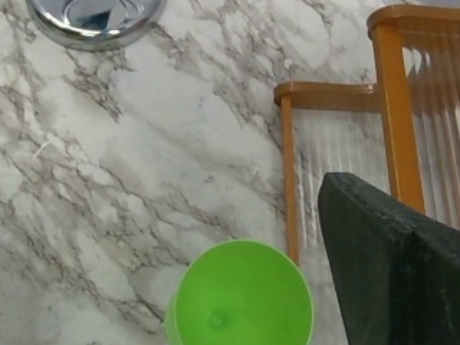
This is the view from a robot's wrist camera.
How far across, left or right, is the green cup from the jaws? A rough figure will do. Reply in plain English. Relative to the jaws, the side-to-side position of the green cup is 5 cm right.
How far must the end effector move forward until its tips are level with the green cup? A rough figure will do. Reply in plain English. Depth-wise, along the approach, the green cup lies in front of the fingers by 6 cm.
